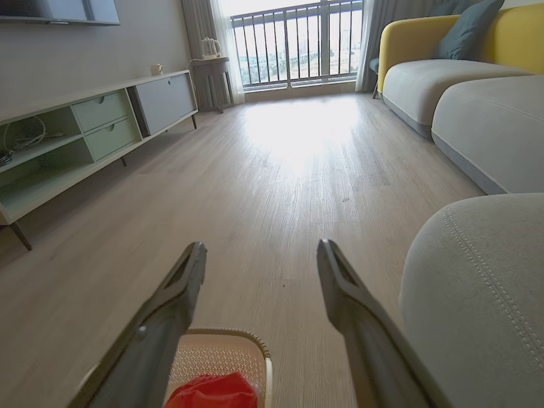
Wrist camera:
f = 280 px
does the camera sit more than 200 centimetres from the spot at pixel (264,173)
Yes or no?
no
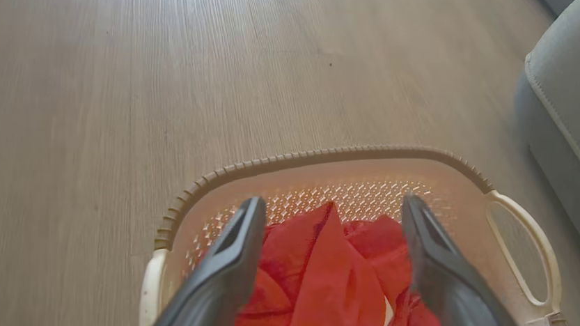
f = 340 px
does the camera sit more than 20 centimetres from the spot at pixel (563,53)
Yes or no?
yes
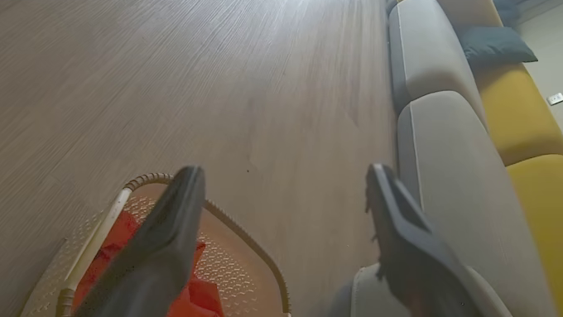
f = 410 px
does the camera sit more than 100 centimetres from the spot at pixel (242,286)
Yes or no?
no
